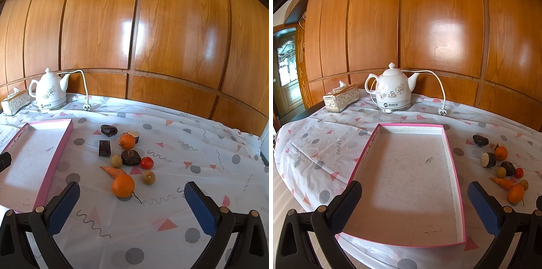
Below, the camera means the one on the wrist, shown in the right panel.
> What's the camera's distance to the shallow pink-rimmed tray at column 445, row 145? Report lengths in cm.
29.8 cm
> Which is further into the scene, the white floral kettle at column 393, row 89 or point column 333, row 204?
the white floral kettle at column 393, row 89
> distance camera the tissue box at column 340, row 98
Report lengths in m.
0.537 m
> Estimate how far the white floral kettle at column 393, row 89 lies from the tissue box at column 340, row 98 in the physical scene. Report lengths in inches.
10.9 in
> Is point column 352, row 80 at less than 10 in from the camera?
no
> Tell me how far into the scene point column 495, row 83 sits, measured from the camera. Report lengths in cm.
41.1 cm
